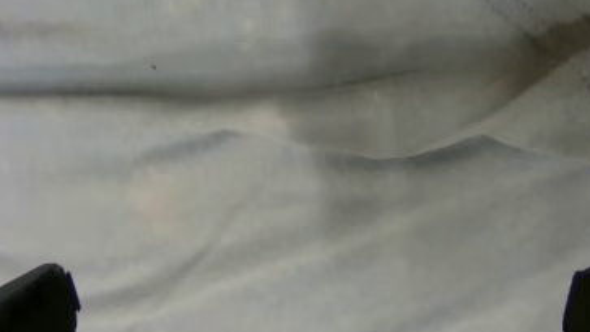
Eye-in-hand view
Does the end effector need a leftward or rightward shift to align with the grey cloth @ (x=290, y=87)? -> left
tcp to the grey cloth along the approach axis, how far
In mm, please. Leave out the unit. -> 108
